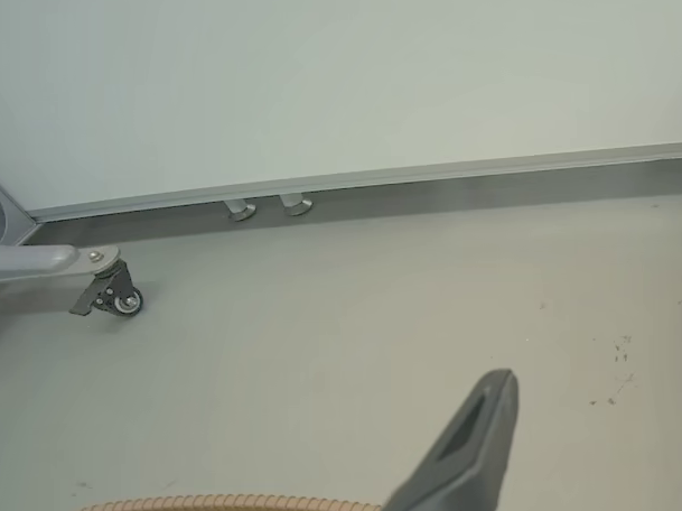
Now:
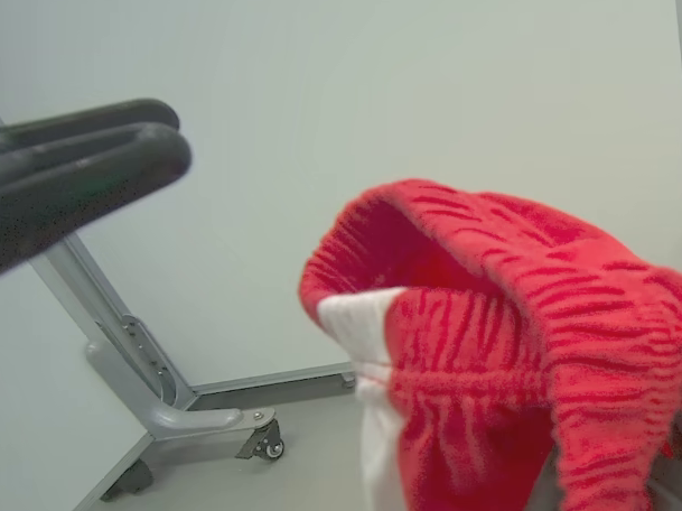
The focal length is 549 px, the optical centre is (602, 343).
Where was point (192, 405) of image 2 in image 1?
[29, 236]
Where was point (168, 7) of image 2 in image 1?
out of view
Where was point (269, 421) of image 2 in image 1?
[112, 265]
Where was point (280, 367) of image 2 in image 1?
[134, 188]
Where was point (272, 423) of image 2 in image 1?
[118, 267]
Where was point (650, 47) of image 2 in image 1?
out of view
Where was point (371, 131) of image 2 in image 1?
out of view
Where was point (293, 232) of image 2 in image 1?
out of view
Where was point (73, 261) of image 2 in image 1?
out of view
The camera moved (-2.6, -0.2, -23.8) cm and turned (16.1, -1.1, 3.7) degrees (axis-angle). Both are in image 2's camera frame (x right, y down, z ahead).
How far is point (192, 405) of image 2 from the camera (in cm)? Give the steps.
Same point in image 1: (29, 236)
Lens distortion: too large to triangulate
Depth by eye: about 98.4 cm
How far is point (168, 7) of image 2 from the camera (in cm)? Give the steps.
Same point in image 1: out of view, so can't triangulate
Depth by eye: about 66.3 cm
